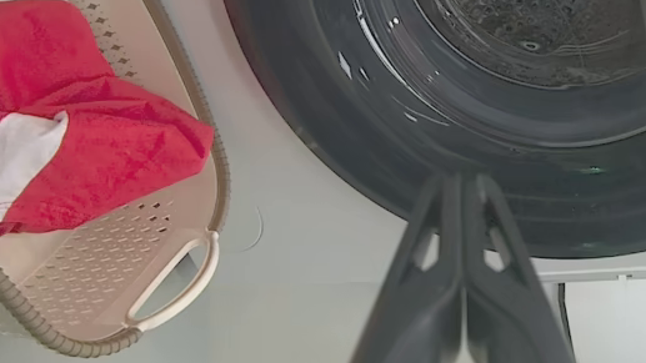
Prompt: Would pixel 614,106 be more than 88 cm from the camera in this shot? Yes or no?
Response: No.

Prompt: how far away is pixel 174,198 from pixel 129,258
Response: The real-world distance between pixel 129,258 and pixel 174,198 is approximately 5.7 cm.

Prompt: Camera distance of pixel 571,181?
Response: The photo places pixel 571,181 at a depth of 46.9 cm.

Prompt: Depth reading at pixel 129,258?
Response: The distance between the camera and pixel 129,258 comes out to 49.1 cm.

